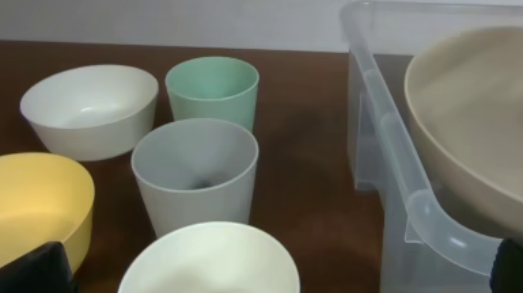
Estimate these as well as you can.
[request] Which side of the white cup at (x=209, y=284) do I put my fingers on to slide it closer to the gripper, left or right, in the camera view?
(1) left (2) right
[reply] 1
[request] Which direction, right or left, in the camera's frame, would you tell someone to slide the white cup at (x=209, y=284) so it sits level with the gripper side to side?
(1) right (2) left
[reply] 1
